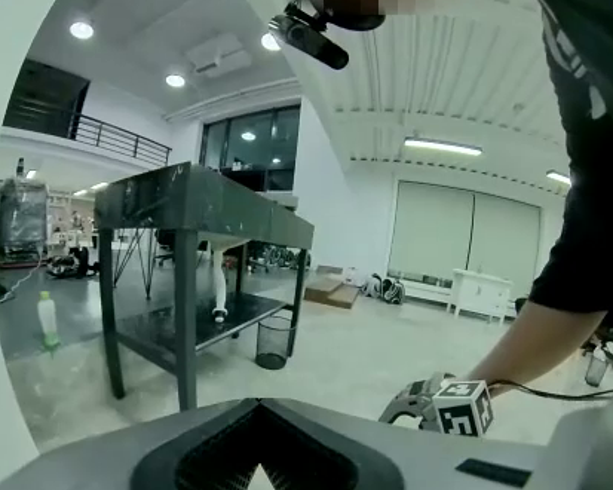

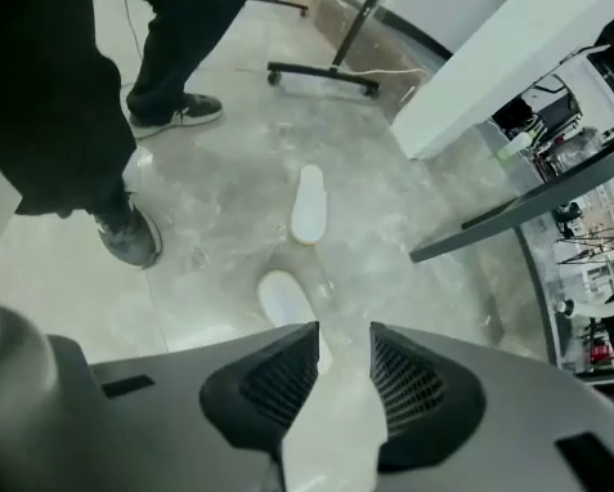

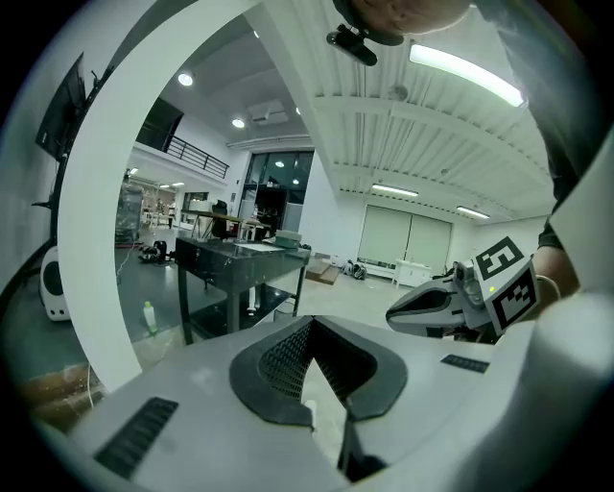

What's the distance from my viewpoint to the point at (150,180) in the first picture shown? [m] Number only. 0.50
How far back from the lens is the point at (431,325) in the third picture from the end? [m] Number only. 3.19
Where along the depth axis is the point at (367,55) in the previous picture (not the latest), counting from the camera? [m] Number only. 0.72
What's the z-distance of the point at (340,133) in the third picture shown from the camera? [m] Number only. 2.28
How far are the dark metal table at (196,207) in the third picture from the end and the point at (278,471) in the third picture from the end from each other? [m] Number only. 0.48
